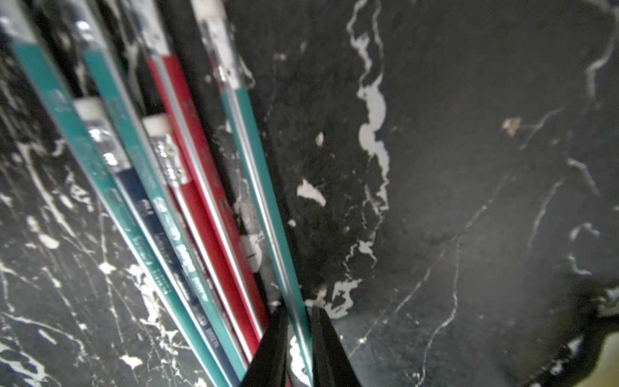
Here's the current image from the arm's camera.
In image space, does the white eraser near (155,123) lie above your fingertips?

yes

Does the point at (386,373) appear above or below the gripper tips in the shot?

below

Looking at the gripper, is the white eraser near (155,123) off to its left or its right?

left

